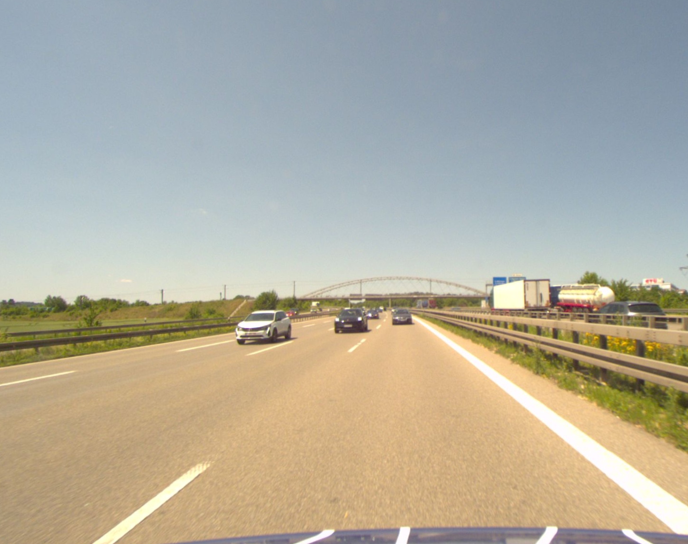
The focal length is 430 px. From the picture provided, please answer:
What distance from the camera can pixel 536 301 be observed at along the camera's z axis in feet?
125

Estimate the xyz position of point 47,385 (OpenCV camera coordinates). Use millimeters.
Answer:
(-7394, 2932, 12036)

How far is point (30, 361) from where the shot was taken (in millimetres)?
17589

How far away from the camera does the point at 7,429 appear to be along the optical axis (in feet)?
24.0

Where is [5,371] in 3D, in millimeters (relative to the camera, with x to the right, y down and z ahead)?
(-11048, 3374, 15979)

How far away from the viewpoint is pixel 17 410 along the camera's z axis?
29.2ft

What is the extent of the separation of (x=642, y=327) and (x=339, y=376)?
301 inches

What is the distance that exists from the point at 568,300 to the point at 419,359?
33.7m

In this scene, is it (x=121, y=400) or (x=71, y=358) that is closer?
(x=121, y=400)

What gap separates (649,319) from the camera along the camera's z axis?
1014 centimetres

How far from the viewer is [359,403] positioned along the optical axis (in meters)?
7.59

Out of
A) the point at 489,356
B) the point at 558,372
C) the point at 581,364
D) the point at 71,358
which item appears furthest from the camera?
the point at 71,358

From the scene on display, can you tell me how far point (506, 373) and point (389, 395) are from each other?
3.36 metres

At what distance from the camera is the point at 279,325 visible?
22.8 metres

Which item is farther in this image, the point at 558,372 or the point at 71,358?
the point at 71,358

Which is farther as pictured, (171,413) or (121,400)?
(121,400)

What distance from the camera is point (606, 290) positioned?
3294 cm

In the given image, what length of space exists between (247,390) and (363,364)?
4.22 m

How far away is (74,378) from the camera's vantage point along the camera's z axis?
42.4ft

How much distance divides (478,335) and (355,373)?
11.1 metres

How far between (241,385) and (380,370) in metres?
3.55

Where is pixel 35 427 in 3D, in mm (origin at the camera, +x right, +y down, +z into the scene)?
(-4725, 2455, 7347)

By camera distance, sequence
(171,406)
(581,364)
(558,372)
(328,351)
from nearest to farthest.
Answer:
(581,364) < (171,406) < (558,372) < (328,351)
